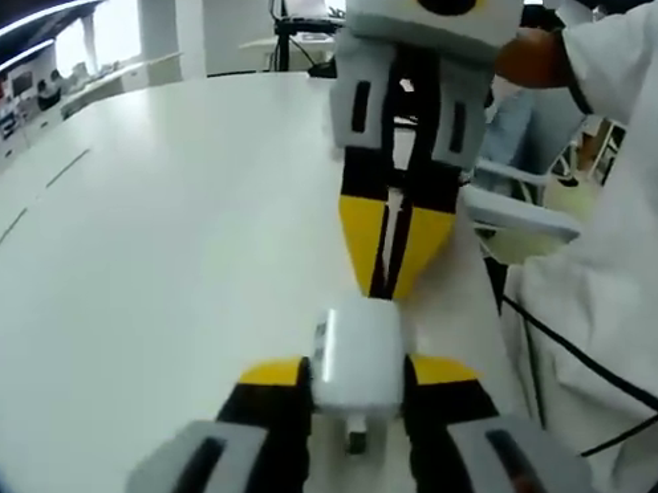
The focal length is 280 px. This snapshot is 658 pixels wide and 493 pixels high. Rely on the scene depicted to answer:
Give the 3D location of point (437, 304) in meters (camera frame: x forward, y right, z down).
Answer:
(0.152, 0.062, 0.034)

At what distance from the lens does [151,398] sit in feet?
0.350

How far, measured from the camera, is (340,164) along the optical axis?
0.262m

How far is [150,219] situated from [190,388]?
15.4 centimetres

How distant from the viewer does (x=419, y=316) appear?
14.7cm

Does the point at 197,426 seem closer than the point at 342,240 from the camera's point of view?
Yes

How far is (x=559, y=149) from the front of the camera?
21.75 inches

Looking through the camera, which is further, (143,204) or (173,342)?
(143,204)

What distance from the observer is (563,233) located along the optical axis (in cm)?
35.4

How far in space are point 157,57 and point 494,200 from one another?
4.633m

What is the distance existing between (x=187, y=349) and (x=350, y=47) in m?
0.177

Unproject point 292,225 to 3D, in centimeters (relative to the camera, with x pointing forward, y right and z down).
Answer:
(20.0, -2.6, -1.5)

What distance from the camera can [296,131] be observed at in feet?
1.060

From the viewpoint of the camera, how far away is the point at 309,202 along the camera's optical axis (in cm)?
21.9

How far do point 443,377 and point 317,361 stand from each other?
49 millimetres

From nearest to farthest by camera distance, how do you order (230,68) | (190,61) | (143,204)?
(143,204), (190,61), (230,68)

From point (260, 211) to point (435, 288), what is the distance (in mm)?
139

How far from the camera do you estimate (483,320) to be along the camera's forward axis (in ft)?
0.466

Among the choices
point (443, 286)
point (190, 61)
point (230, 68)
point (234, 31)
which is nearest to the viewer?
point (443, 286)

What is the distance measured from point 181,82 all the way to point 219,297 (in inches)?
32.54

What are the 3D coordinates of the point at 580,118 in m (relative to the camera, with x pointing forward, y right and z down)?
(0.456, 0.668, -0.334)

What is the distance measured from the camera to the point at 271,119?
355 millimetres
